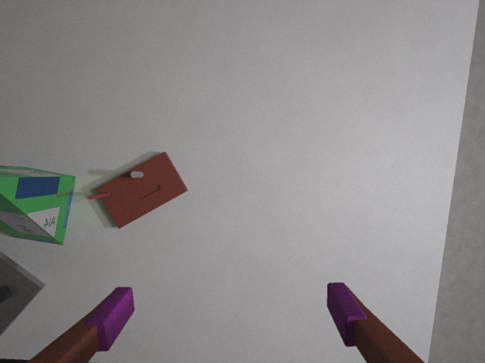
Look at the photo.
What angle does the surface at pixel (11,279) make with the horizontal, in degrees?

0 degrees.

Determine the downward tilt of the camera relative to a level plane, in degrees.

84 degrees.

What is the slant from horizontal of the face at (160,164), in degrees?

0 degrees.

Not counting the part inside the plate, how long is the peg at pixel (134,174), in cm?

3.4 cm.

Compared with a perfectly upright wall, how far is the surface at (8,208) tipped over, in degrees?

31 degrees.

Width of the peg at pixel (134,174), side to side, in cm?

0.9 cm.

